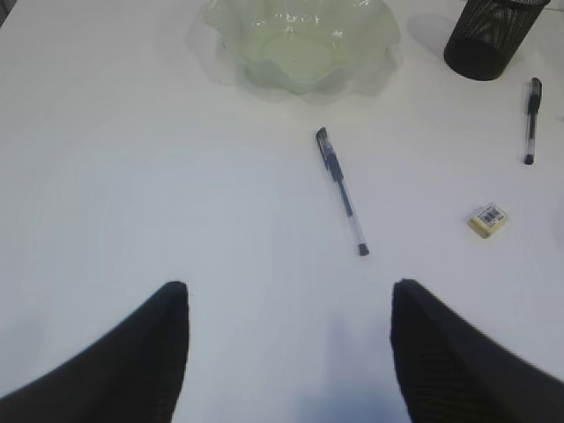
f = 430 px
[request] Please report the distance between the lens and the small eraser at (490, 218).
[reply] 41.2 cm.
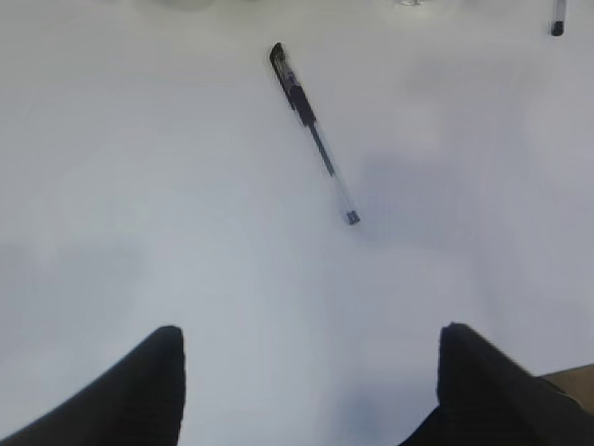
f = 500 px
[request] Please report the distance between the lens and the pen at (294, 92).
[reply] 37.9 cm.
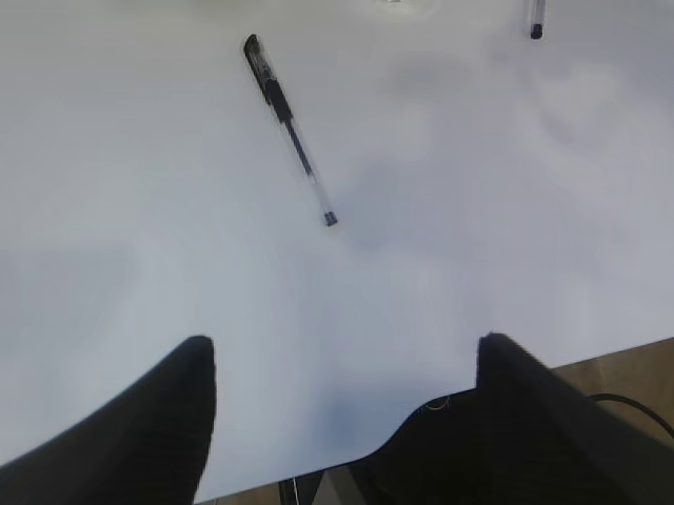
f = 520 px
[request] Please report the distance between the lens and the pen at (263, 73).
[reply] 37.5 cm.
